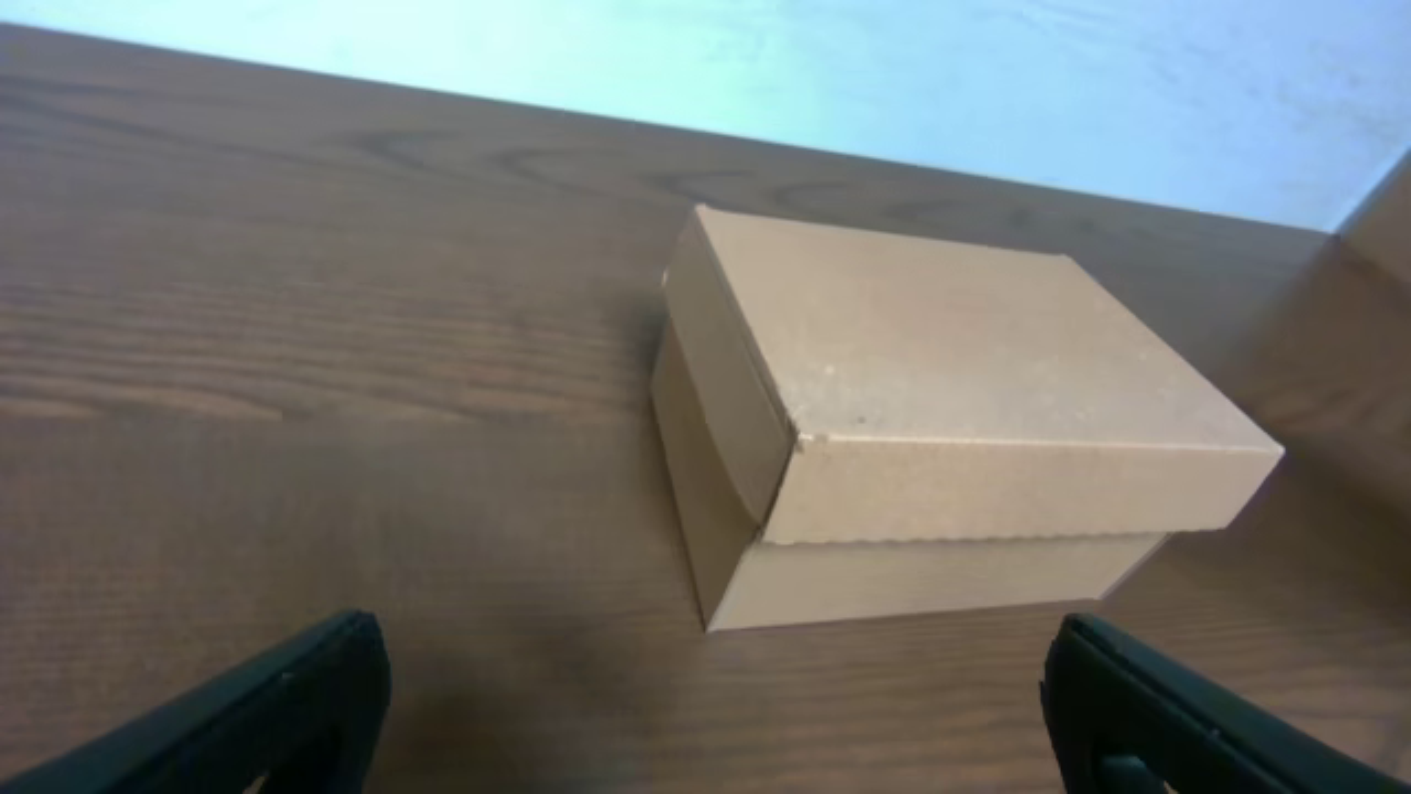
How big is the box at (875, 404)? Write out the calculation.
Physical size ~ 21.9 cm
Edges: (660, 423), (1200, 376)
Size in the image = sqrt((1200 - 660)**2 + (423 - 376)**2) = 542 px
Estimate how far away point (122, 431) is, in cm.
26.3
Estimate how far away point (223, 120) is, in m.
0.44
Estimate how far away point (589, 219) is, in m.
0.46
